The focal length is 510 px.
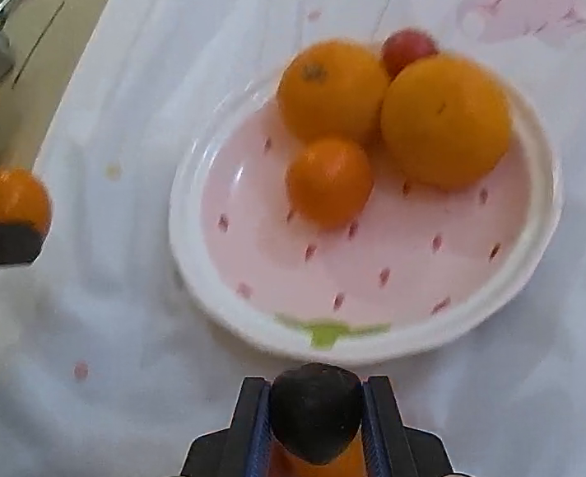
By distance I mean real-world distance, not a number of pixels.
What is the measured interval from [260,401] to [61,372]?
0.662 feet

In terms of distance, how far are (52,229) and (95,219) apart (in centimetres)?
3.5

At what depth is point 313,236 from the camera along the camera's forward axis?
0.866ft

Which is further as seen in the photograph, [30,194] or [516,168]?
[516,168]

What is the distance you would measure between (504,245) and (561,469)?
0.103 m

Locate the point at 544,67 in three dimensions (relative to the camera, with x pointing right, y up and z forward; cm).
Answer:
(14.4, 10.2, 25.8)

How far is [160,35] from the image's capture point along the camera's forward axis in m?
0.344

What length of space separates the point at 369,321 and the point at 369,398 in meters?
0.118

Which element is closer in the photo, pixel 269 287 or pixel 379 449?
pixel 379 449

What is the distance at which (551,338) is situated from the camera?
191 millimetres

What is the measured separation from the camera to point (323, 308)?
23.7 centimetres

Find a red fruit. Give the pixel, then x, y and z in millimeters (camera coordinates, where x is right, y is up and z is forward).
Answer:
[410, 44], at (62, 104, 254)

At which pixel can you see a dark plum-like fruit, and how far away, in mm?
(316,410), 107 mm

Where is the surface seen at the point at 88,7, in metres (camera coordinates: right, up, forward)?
(-0.748, 0.846, 1.610)

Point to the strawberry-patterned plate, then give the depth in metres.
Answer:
(537,212), 0.210 metres

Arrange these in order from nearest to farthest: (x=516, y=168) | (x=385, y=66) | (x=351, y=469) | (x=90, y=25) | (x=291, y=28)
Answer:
(x=351, y=469) < (x=516, y=168) < (x=385, y=66) < (x=291, y=28) < (x=90, y=25)

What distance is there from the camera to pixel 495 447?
0.181m

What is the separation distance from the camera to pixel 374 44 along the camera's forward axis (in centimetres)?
29.8

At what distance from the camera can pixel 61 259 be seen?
0.964 feet

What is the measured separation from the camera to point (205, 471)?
86 mm
